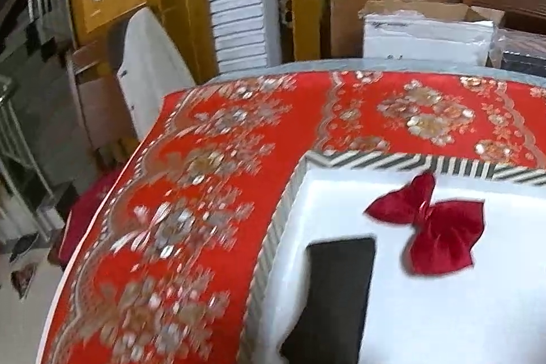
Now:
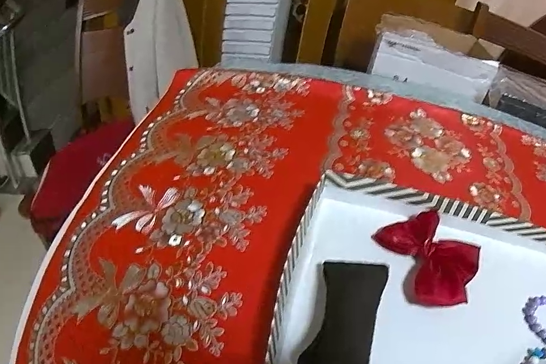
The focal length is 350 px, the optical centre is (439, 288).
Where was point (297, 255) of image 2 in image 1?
[277, 242]
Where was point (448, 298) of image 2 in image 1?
[451, 263]
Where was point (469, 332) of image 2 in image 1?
[481, 300]
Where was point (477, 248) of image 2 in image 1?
[480, 204]
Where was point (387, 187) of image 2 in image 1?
[372, 157]
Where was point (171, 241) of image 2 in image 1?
[163, 253]
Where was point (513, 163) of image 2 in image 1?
[523, 116]
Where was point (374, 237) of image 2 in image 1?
[367, 212]
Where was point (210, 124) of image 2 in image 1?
[199, 137]
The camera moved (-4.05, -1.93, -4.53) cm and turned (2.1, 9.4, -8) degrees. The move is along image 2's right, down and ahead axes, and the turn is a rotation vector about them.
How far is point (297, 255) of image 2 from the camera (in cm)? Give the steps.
Same point in image 1: (277, 242)
Lens distortion: too large to triangulate
Depth ≈ 27.0 cm
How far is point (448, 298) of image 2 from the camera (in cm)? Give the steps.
Same point in image 1: (451, 263)
Lens distortion: small
Without the rotation = (451, 263) rotated by (-2.1, -9.4, 8) degrees = (396, 274)
Parallax in x = 396 - 448 = -52 px
Pixels from centre = 396 - 439 = -43 px
Depth = (focal length × move right - pixels from centre × move ahead) / parallax = (350 × (-4.05) - (-43) × (-4.53)) / (-52) = (-1417.5 - 194.79) / (-52) = -1612.29 / (-52) = 31.0 cm
